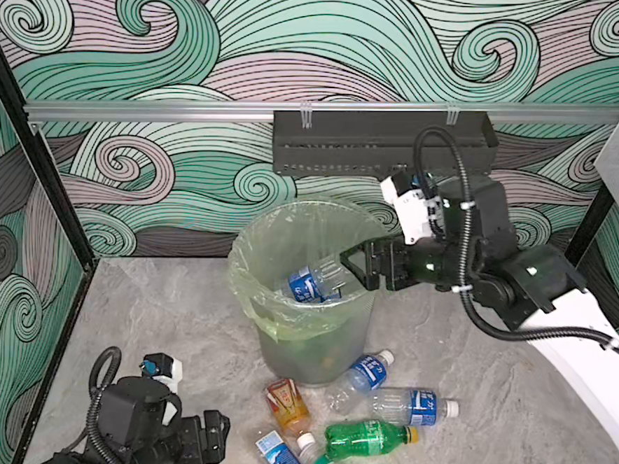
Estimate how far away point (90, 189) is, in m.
1.131
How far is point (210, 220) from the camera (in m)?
1.217
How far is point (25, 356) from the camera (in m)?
1.019
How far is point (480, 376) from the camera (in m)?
1.025
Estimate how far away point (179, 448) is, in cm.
62.8
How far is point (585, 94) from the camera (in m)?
0.962
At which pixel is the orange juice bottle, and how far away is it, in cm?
(292, 411), 91.7 cm
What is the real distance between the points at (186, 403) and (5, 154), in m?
0.580
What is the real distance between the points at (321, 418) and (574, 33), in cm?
81.5
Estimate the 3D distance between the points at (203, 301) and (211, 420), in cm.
52.8
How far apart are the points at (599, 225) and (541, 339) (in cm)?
83.2
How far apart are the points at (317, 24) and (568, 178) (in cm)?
64.0
